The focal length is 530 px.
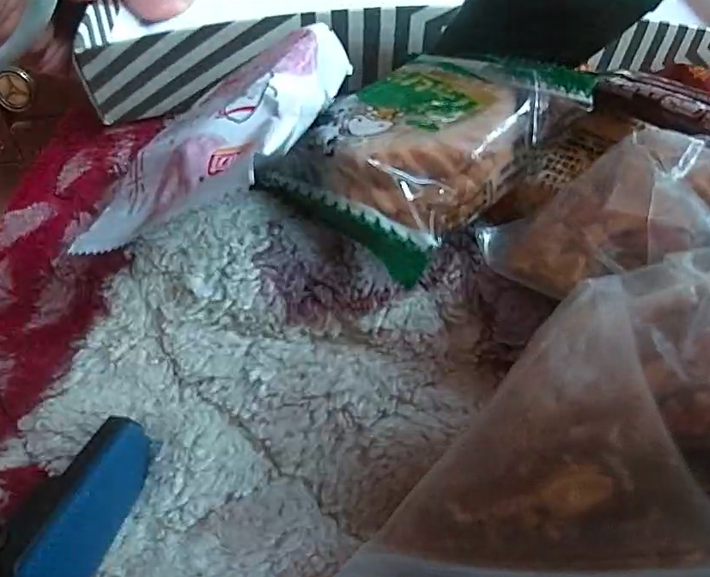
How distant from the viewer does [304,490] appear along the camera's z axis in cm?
9.9

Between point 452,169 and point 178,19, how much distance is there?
16.0 cm

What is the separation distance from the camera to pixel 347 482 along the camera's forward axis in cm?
10.0

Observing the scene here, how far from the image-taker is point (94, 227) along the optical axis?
0.122 meters

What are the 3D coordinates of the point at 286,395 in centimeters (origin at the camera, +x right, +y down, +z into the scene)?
(-1.4, 2.3, 10.9)

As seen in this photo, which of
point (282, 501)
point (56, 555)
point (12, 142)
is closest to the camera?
point (56, 555)

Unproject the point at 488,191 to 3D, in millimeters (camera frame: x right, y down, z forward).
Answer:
(30, -21, 114)

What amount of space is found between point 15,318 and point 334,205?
95mm

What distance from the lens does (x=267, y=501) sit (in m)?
0.098

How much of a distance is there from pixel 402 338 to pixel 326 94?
6.2cm

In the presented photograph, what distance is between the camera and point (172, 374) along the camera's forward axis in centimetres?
11.3

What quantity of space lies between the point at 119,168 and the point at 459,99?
10.9cm

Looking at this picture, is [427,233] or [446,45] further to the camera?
[446,45]

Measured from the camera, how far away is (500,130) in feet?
0.367

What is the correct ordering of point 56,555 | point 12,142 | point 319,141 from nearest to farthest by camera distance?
point 56,555
point 319,141
point 12,142

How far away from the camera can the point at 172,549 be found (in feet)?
0.301

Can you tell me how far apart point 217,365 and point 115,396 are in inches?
1.03

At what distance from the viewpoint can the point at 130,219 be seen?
0.375 feet

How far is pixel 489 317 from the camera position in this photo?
116 millimetres

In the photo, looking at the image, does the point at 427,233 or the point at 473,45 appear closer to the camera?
the point at 427,233

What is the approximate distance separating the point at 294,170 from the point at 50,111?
60.0 cm

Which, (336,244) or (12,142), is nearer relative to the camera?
(336,244)

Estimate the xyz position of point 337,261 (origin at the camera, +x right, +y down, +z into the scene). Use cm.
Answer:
(-0.4, -0.6, 12.2)
